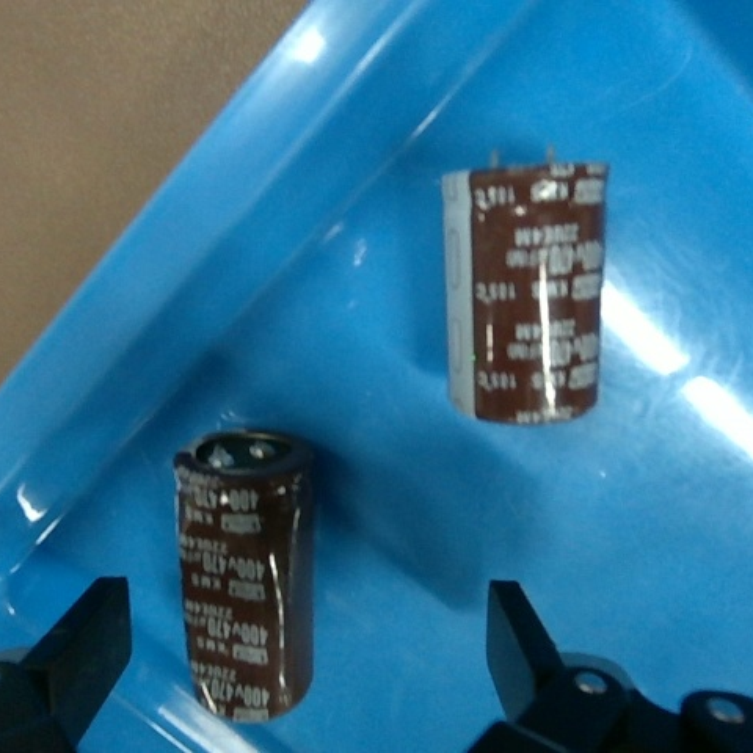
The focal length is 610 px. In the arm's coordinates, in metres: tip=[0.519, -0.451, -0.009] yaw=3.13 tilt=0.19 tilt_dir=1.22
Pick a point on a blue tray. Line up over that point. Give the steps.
Blue tray: pixel (667, 524)
Where the gripper would land: (308, 613)
Offset right in the picture ≈ 0.089 m
Offset up in the picture ≈ 0.030 m
Picture right, in the arm's axes = (cos(yaw), sin(yaw)) = (cos(3.13), sin(3.13)) = (-1.000, 0.012)
Picture up, in the arm's axes = (-sin(yaw), cos(yaw)) = (-0.012, -1.000)
Move = offset right × picture right + offset up × picture up = 0.089 × (-1.000, 0.012) + 0.030 × (-0.012, -1.000) = (-0.089, -0.029) m
New position = tip + move = (0.519, -0.451) + (-0.089, -0.029) = (0.430, -0.480) m
Distance to move = √((-0.089)² + (-0.029)²) = 0.094 m
Lined up before moving (within 0.02 m)? 0.094 ≥ 0.02, so no
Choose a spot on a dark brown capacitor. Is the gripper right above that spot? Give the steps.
Dark brown capacitor: pixel (245, 505)
Where the gripper would land: (308, 613)
Offset right in the picture ≈ -0.007 m
Offset up in the picture ≈ 0.048 m
Picture right, in the arm's axes = (cos(yaw), sin(yaw)) = (cos(3.13), sin(3.13)) = (-1.000, 0.012)
Picture up, in the arm's axes = (-sin(yaw), cos(yaw)) = (-0.012, -1.000)
Move = offset right × picture right + offset up × picture up = -0.007 × (-1.000, 0.012) + 0.048 × (-0.012, -1.000) = (0.006, -0.048) m
New position = tip + move = (0.519, -0.451) + (0.006, -0.048) = (0.525, -0.499) m
Distance to move = √(0.006² + (-0.048)²) = 0.048 m
Lined up (within 0.02 m)? 0.048 ≥ 0.02, so no
